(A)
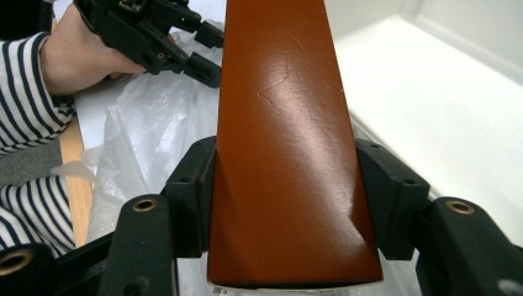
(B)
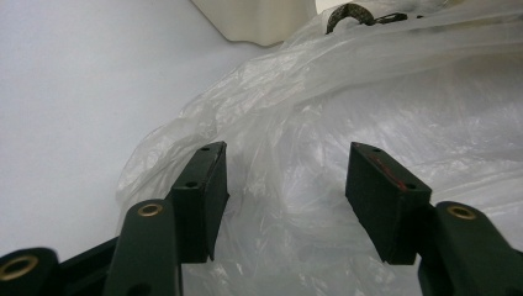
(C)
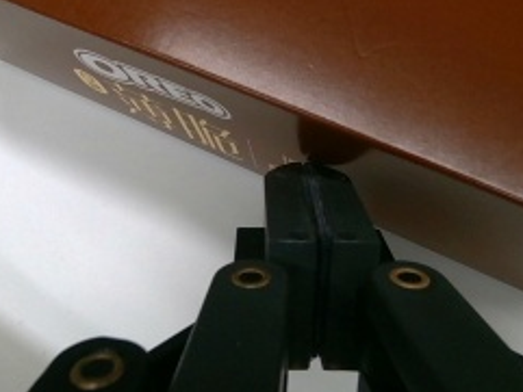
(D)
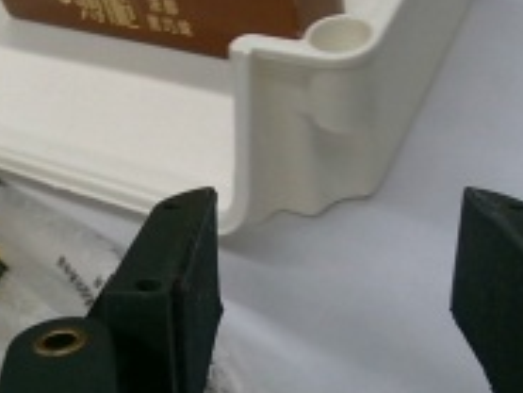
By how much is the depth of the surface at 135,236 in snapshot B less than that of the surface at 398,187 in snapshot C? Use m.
0.027 meters
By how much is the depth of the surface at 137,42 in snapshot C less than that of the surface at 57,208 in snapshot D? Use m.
0.151 meters
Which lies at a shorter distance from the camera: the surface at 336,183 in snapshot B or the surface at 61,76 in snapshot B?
the surface at 336,183 in snapshot B
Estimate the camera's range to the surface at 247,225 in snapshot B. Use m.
0.091 meters
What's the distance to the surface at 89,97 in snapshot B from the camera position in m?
0.138 meters
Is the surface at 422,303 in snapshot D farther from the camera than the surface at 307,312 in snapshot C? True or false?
true
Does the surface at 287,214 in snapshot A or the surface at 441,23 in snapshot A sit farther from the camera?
the surface at 441,23 in snapshot A
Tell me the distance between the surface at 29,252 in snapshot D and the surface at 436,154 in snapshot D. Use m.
0.146 meters
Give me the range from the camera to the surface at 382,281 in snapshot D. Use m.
0.195 meters
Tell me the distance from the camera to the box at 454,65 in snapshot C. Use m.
0.084 meters
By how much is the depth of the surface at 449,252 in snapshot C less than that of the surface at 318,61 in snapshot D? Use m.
0.043 meters
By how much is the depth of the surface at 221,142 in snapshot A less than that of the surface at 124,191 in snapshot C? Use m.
0.049 meters
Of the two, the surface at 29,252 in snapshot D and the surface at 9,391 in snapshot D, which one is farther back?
the surface at 29,252 in snapshot D
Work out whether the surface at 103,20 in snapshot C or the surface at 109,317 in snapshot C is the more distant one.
the surface at 109,317 in snapshot C
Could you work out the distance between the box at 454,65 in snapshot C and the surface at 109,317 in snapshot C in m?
0.107 meters
